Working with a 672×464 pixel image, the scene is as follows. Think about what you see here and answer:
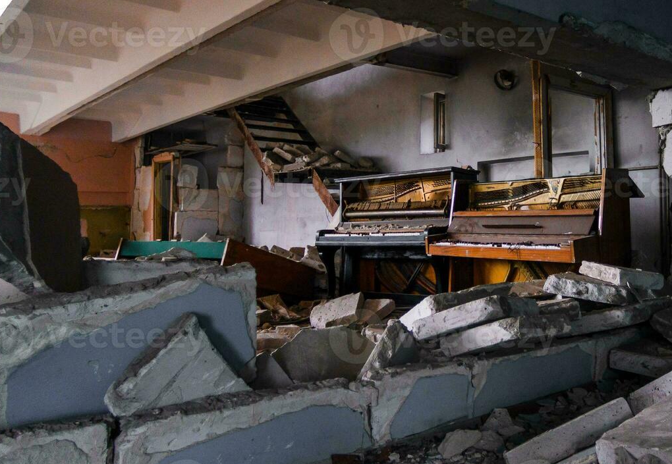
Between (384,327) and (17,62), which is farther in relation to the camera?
(17,62)

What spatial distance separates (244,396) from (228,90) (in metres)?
6.32

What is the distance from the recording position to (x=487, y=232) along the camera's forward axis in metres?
5.40

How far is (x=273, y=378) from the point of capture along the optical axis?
8.06ft

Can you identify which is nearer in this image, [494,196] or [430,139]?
[494,196]

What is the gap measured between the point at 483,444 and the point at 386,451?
0.44m

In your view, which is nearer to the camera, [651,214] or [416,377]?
[416,377]

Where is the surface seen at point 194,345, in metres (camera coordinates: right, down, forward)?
(-0.52, 0.42, 2.19)

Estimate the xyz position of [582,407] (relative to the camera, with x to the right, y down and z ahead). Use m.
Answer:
(1.31, 0.93, 3.00)

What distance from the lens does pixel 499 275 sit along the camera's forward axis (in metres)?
5.71

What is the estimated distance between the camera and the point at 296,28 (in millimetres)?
6173

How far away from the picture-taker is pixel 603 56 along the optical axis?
340 centimetres

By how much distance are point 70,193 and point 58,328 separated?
0.70m

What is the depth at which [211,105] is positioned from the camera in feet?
27.3

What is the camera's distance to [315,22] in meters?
6.09

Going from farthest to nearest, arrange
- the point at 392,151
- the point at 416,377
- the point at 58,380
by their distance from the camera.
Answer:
the point at 392,151
the point at 416,377
the point at 58,380

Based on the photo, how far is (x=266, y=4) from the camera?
4.40 m

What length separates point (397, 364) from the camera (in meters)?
2.66

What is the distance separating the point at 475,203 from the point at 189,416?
4506mm

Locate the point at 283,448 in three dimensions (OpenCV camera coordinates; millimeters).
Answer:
(-198, 839, 2295)

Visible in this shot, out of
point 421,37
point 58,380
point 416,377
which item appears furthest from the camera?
point 421,37

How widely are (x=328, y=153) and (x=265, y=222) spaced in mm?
2591

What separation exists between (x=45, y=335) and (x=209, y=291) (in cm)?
56
